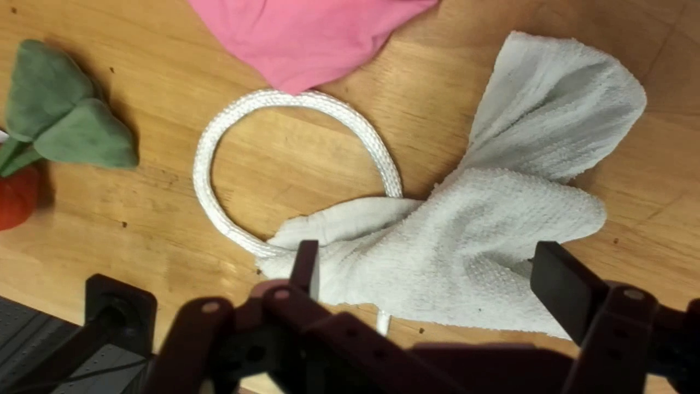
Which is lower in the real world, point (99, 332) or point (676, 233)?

point (676, 233)

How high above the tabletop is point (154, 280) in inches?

0.0 inches

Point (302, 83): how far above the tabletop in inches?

0.7 inches

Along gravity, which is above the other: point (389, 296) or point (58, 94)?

point (389, 296)

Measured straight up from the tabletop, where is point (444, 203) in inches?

2.3 inches

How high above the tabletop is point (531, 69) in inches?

0.7 inches

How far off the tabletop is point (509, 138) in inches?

0.8 inches

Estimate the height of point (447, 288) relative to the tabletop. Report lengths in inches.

2.3 inches

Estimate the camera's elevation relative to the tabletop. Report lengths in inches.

12.1 inches

